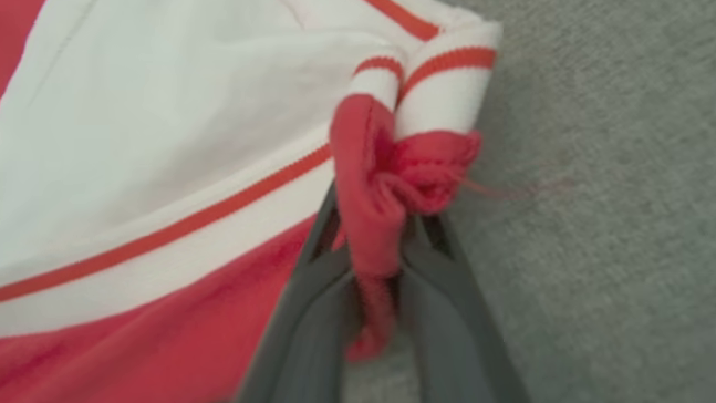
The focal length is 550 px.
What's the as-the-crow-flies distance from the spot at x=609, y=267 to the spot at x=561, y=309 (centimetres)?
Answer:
1.1 cm.
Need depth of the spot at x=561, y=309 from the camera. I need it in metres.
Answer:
0.095 m.
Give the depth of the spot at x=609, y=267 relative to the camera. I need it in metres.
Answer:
0.093 m.
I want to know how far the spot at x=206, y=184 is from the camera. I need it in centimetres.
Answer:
12.4 cm.
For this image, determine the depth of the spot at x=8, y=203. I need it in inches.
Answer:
5.8 in.
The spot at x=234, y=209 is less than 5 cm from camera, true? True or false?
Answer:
False.
